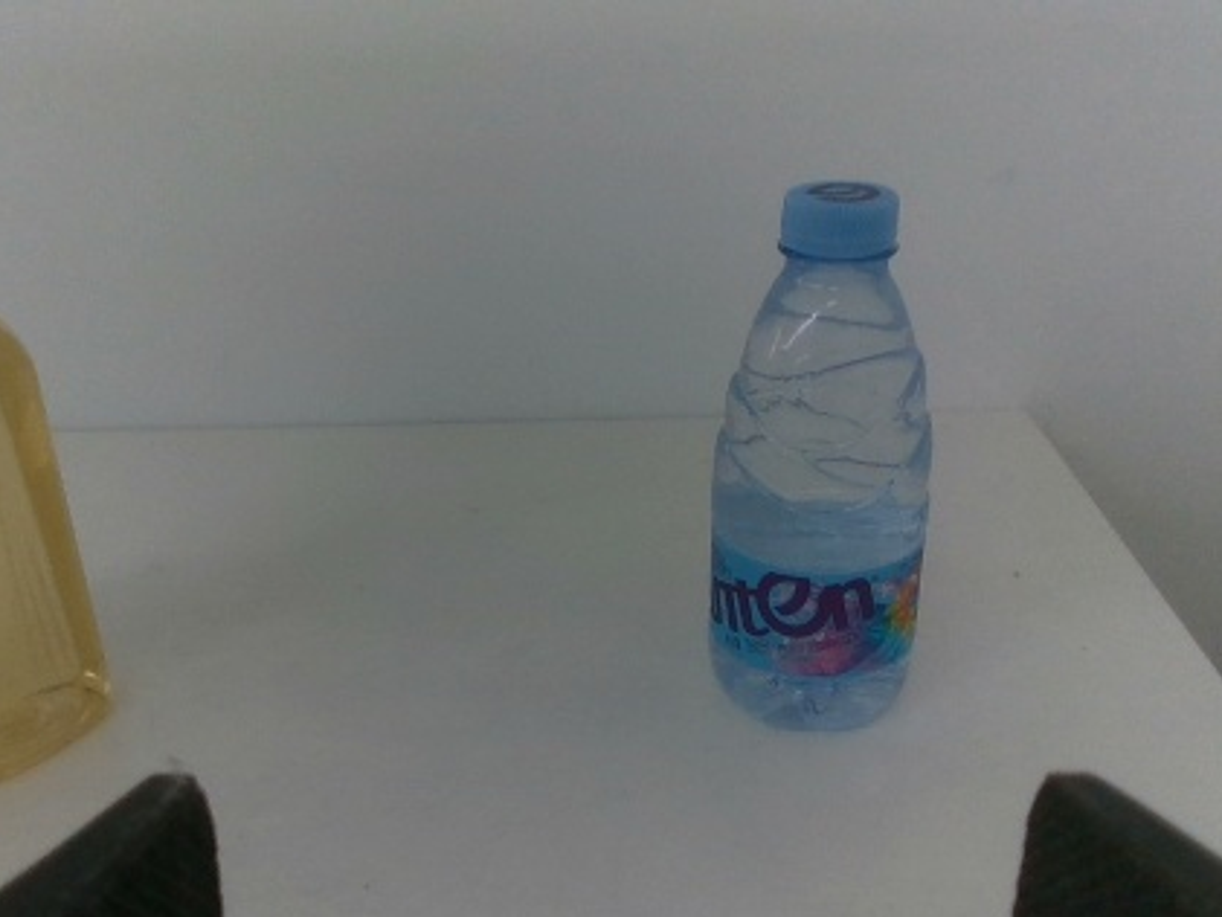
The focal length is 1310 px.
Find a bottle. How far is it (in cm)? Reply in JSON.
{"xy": [822, 439], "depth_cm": 36.5}
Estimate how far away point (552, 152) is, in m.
0.578
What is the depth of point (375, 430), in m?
0.635
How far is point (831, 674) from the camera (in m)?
0.395
